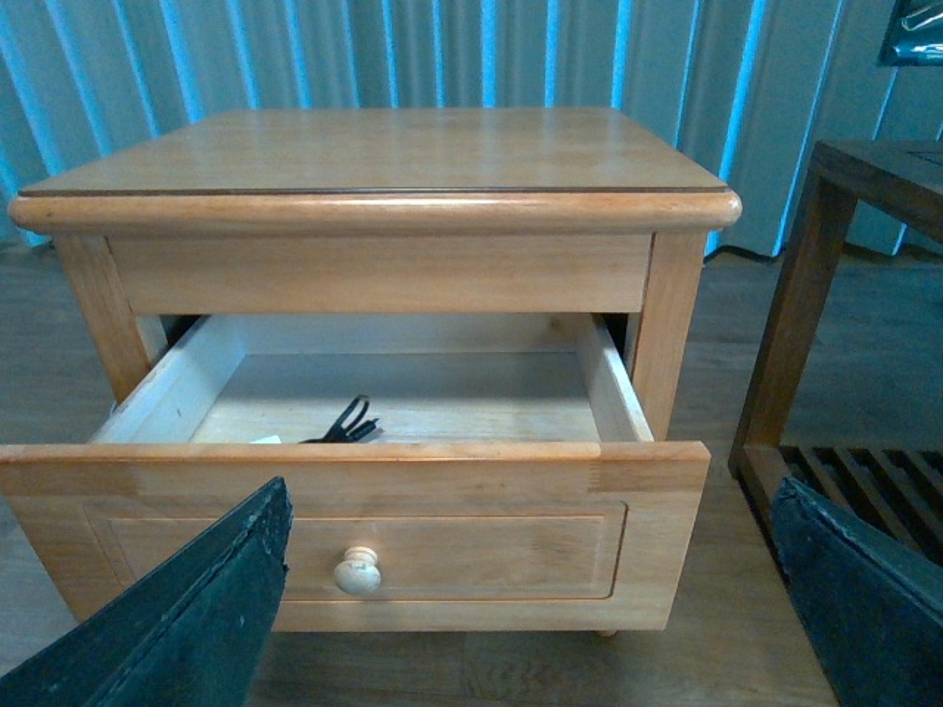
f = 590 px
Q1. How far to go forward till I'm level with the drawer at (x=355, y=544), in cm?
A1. 15.5 centimeters

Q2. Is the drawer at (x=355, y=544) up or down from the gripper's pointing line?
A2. Down

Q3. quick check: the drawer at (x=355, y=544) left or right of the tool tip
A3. Left

